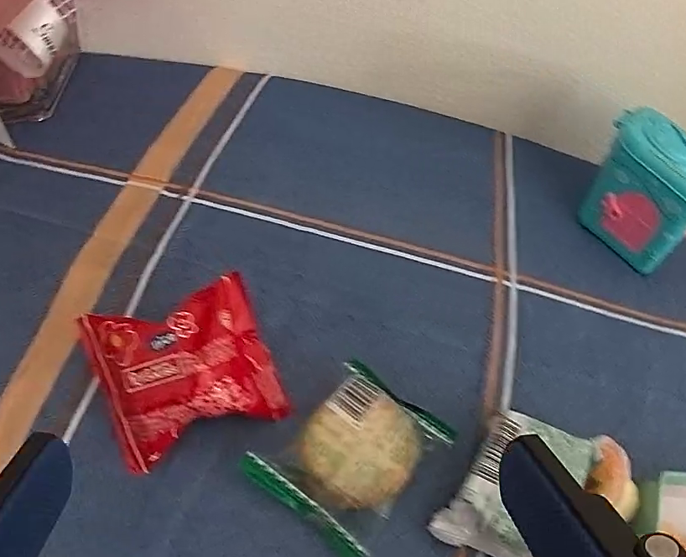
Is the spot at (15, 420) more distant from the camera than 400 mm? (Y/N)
N.
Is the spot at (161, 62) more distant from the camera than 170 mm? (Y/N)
Y.
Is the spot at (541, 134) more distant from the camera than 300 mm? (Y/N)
Y.
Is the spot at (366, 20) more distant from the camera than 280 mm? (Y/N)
Y.
